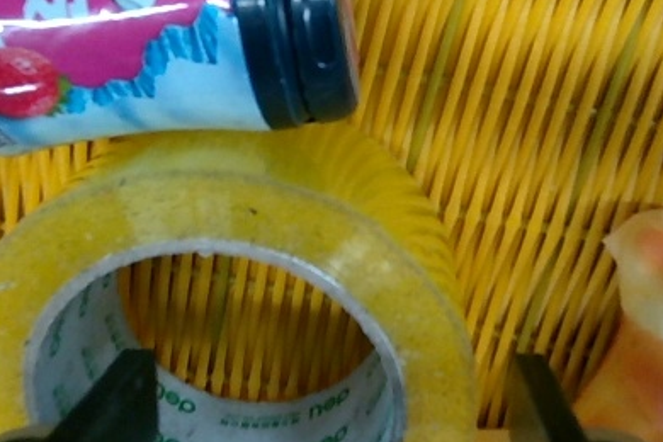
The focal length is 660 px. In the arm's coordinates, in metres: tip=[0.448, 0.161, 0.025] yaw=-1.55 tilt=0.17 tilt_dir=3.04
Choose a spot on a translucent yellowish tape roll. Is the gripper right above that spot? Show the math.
Translucent yellowish tape roll: at (218, 335)
Spot straight below the gripper: (346, 316)
Offset right in the image ≈ -0.038 m
Offset up in the image ≈ -0.006 m
Image right, in the arm's axes = (cos(yaw), sin(yaw)) = (cos(-1.55), sin(-1.55)) = (0.021, -1.000)
Image up, in the arm's axes = (-sin(yaw), cos(yaw)) = (1.000, 0.021)
Move = offset right × image right + offset up × image up = -0.038 × (0.021, -1.000) + (-0.006) × (1.000, 0.021) = (-0.007, 0.038) m
Goal = tip + move = (0.448, 0.161) + (-0.007, 0.038) = (0.441, 0.199) m
Distance to move = √((-0.007)² + 0.038²) = 0.039 m
Lined up (within 0.02 m)? 0.039 ≥ 0.02, so no
